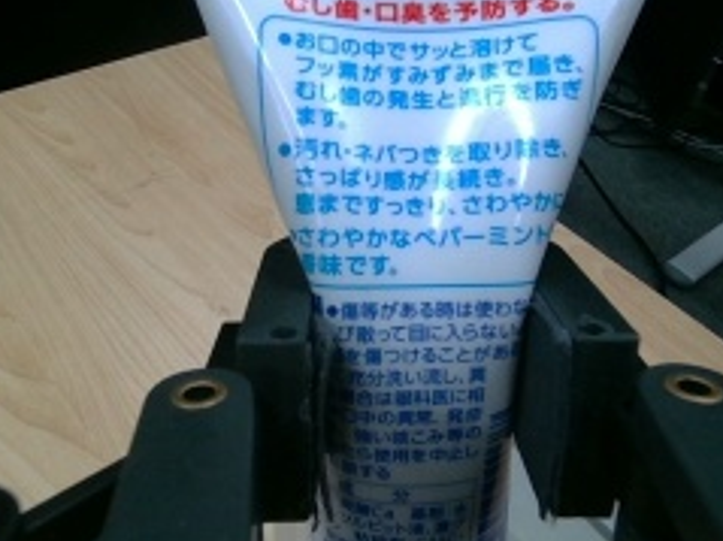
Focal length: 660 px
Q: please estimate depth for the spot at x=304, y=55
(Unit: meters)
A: 0.074 meters
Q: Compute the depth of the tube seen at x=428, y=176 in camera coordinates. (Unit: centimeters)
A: 7.6 centimeters
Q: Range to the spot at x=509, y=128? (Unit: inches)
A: 3.0 inches
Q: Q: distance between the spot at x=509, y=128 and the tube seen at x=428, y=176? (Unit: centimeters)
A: 1.1 centimeters
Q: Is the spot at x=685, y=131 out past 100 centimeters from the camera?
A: Yes
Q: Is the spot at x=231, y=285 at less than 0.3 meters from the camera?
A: No
